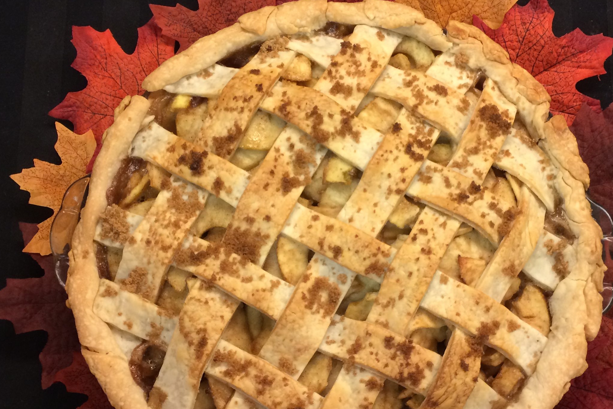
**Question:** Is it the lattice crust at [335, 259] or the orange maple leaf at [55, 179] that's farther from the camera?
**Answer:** That's the orange maple leaf.

